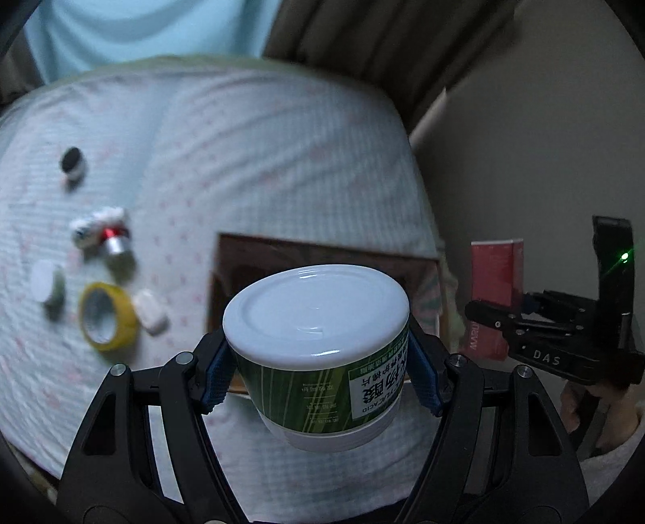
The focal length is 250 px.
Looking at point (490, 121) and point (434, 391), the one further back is point (490, 121).
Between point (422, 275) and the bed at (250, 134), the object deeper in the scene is the bed at (250, 134).
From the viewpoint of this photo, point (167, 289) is 11.4 inches away.
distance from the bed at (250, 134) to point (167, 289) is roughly 12.6 inches
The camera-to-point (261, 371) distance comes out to 2.8 inches.
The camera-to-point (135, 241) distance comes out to 11.5 inches.
